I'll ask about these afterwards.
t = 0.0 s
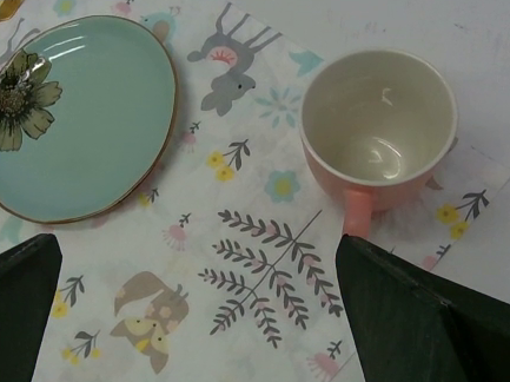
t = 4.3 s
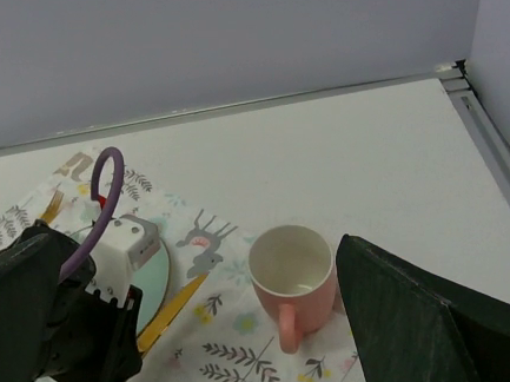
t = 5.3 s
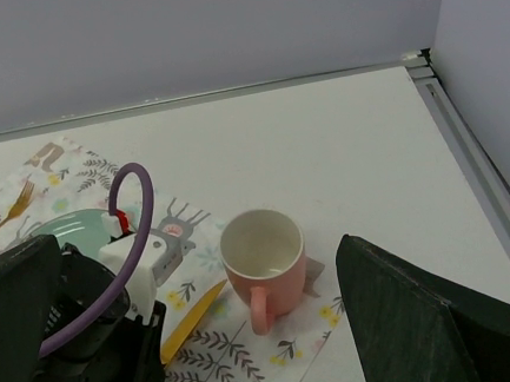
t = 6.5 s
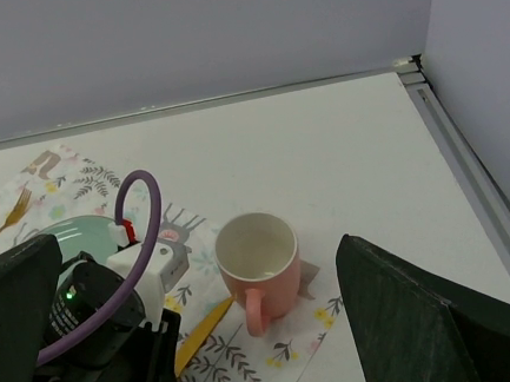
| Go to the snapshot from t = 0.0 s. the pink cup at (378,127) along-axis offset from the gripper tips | 6.4 inches |
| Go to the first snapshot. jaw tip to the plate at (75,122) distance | 11.8 inches |
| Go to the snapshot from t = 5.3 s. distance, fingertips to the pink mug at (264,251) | 14.4 inches |
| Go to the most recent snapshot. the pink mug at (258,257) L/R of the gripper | right |
